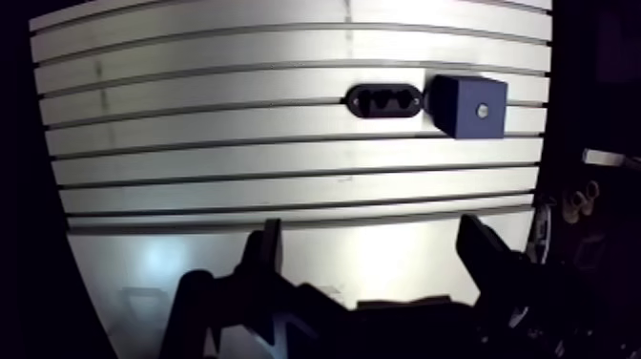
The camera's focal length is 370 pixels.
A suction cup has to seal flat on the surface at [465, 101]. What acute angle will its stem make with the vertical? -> Approx. 3°.
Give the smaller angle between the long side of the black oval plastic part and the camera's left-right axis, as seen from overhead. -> Approx. 0°.
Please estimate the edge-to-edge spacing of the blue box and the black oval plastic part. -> Approx. 1.0 centimetres.
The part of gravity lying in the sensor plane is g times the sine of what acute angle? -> Approx. 21°.
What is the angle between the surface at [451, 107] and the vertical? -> Approx. 6°.
